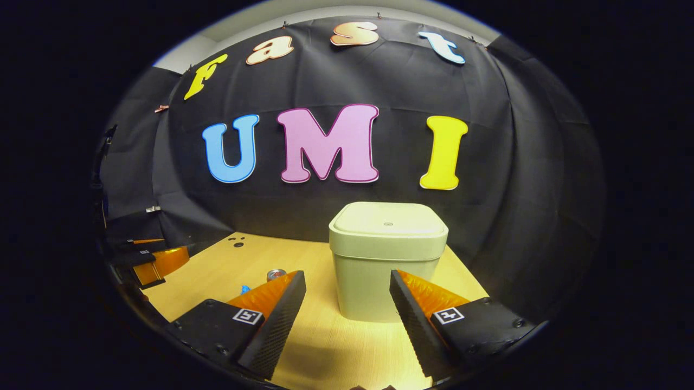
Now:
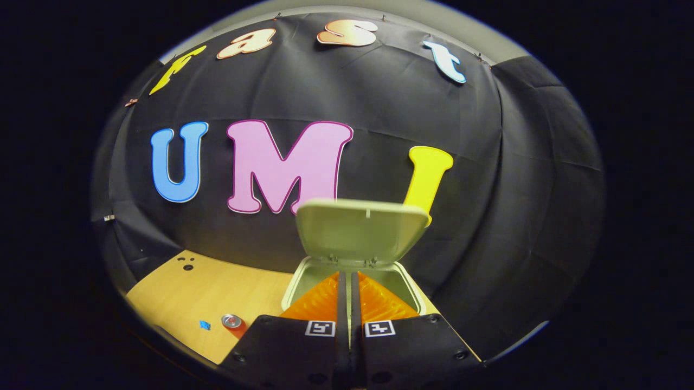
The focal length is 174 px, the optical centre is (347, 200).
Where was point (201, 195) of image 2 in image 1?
[255, 173]
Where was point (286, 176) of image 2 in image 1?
[330, 148]
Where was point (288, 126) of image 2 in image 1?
[326, 110]
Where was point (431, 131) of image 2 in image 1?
[443, 104]
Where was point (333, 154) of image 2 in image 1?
[365, 128]
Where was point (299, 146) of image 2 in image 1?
[337, 124]
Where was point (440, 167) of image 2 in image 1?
[457, 132]
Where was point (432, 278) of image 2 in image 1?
[469, 246]
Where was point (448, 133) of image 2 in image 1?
[459, 105]
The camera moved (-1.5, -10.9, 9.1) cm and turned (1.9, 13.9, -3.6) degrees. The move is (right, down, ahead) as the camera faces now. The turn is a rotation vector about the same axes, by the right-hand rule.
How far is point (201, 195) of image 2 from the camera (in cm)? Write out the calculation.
In image 1: (255, 173)
Lens distortion: too large to triangulate
Depth ≈ 41.8 cm
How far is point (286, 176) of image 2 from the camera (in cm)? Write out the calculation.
In image 1: (330, 148)
Lens distortion: too large to triangulate
Depth ≈ 43.8 cm
